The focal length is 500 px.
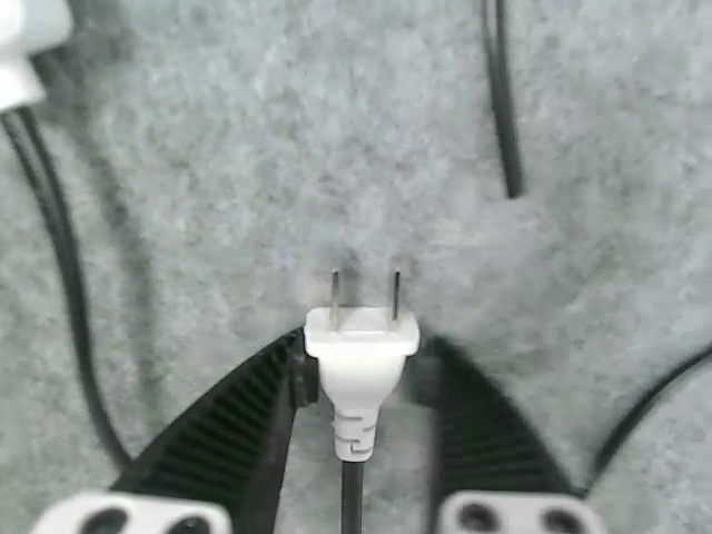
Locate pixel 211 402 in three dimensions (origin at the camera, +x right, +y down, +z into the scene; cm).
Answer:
(-2.9, 2.5, 9.3)

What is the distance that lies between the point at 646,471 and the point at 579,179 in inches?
3.79

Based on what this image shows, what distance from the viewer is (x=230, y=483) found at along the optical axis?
0.080 meters

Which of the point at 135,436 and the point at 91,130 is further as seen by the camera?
the point at 135,436

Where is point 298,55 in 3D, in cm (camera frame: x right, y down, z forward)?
(-1.2, -3.8, 8.9)

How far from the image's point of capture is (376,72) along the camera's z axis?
9.2 centimetres

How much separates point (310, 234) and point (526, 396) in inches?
2.79

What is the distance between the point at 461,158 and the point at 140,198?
63 mm

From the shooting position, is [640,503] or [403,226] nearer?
[403,226]

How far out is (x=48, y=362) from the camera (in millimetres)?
110

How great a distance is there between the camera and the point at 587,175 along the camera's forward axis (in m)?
0.106

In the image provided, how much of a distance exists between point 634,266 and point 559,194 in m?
0.028

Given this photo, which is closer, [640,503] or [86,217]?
[86,217]

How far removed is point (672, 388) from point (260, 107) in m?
0.126

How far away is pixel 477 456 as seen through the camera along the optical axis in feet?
0.283

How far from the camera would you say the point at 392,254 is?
10.8 centimetres

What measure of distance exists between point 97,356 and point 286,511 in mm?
65

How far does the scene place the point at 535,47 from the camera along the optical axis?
9.4 cm

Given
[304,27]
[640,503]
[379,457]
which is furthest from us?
[640,503]

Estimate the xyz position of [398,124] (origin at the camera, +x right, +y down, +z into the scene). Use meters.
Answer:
(0.006, -0.028, 0.096)

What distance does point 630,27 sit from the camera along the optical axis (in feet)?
0.309

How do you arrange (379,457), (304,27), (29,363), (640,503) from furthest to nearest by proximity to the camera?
(640,503) > (379,457) > (29,363) > (304,27)

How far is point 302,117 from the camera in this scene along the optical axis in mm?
94
